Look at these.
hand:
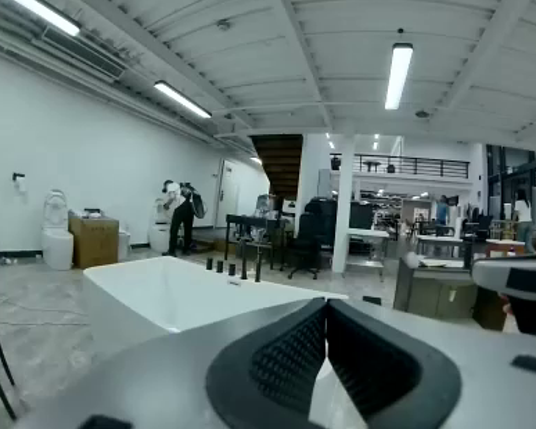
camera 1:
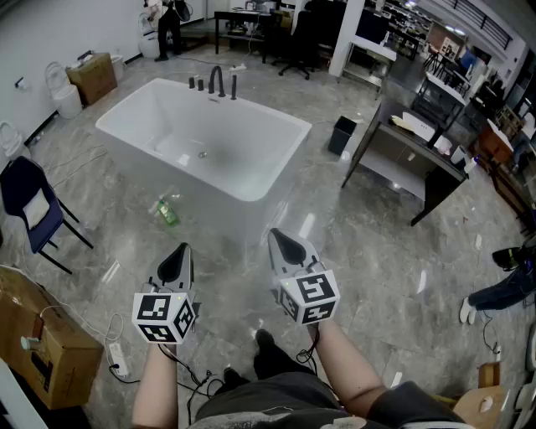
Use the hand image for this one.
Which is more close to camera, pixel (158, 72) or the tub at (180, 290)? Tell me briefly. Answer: Should be the tub at (180, 290).
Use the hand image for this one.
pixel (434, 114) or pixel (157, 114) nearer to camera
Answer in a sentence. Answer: That's pixel (434, 114).
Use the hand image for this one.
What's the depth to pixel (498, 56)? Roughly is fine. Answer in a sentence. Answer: Pixel (498, 56) sits about 3 feet away.
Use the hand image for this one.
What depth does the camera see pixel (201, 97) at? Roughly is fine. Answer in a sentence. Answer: It's 12 feet away.
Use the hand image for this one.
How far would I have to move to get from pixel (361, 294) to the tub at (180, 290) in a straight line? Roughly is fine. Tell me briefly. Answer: About 7 feet apart.
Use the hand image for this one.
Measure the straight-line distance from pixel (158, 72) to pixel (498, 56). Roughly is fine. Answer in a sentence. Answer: The distance is about 15 feet.
